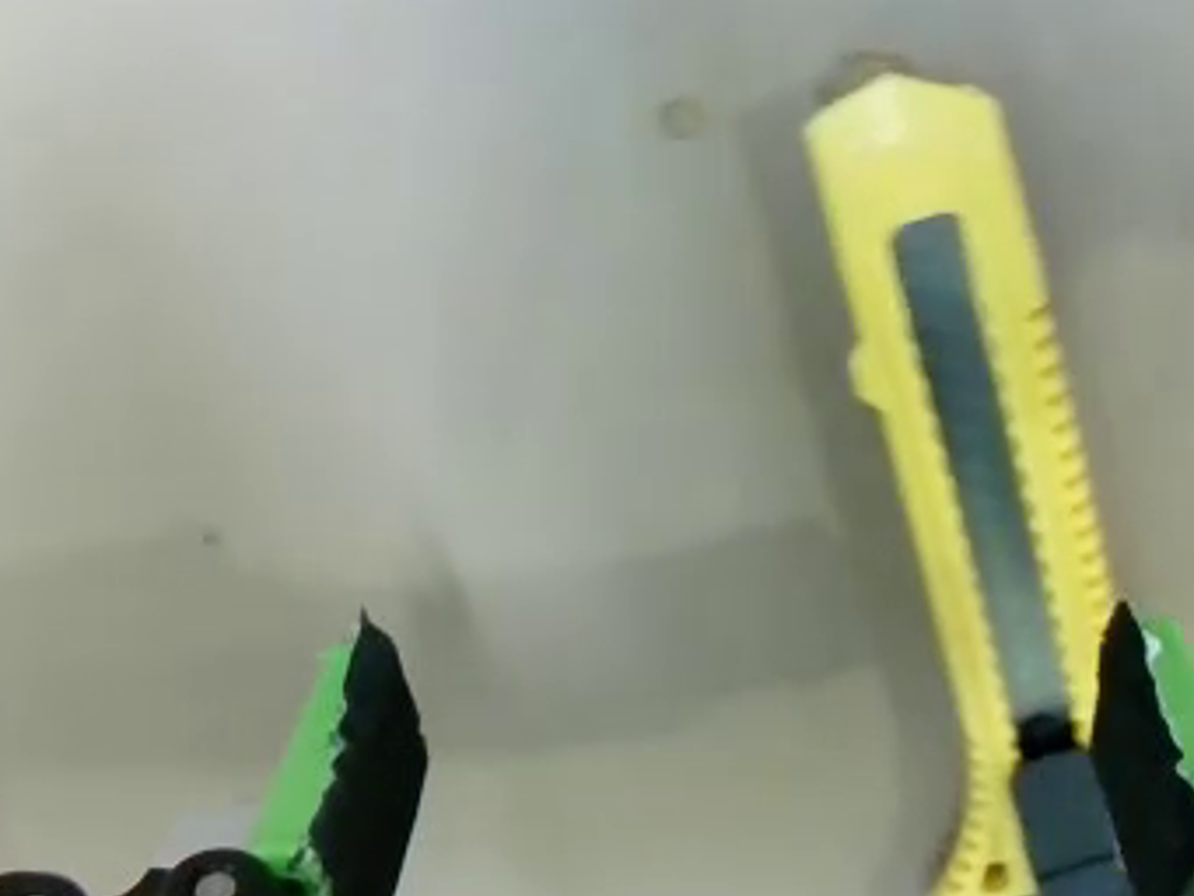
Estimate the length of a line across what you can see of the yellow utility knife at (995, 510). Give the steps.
Real size ≈ 2.4 cm
Edges: (910, 524), (1090, 495)
Size in pixels = √((1090 − 910)² + (524 − 495)²) = 182 px
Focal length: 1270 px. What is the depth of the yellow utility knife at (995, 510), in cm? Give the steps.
Distance = focal length × real size ÷ size in pixels = 1270 × 2.4 ÷ 182 = 16.7 cm
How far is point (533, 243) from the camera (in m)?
0.158
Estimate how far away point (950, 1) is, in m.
0.149
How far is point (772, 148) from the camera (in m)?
0.155
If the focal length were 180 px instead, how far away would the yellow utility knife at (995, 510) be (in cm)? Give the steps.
Distance = focal length × real size ÷ size in pixels = 180 × 2.4 ÷ 182 = 2.4 cm
